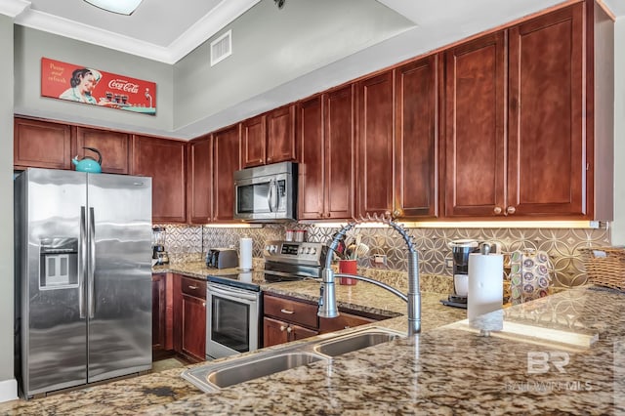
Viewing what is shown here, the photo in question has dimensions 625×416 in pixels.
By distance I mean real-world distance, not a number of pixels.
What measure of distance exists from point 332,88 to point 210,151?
1.81 metres

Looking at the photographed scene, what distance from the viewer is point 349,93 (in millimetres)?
2779

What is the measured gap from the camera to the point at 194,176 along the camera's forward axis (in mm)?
4492

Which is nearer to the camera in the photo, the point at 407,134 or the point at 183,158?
the point at 407,134

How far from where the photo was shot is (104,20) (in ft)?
11.5

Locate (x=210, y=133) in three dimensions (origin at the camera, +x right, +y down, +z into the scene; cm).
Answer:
(-104, -76, 423)

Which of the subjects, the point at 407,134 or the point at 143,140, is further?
the point at 143,140

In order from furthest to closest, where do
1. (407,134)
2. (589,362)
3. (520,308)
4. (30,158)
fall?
(30,158) → (407,134) → (520,308) → (589,362)

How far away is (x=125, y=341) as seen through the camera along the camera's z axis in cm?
348

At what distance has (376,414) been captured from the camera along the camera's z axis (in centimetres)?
61

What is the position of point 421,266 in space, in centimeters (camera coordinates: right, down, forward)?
(70, 37, 266)

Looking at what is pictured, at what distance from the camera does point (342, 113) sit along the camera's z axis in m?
2.83

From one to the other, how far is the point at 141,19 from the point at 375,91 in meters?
2.17

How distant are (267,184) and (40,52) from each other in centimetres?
220

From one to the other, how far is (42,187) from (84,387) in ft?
5.21

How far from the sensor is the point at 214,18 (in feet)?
11.1

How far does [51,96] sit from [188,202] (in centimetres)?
161

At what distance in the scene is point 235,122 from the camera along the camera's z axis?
382 centimetres

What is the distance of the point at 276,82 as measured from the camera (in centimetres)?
285

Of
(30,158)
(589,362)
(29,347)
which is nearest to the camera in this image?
(589,362)

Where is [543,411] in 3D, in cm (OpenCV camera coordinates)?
(35, 31, 63)

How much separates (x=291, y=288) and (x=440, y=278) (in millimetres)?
920

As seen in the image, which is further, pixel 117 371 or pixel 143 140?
pixel 143 140
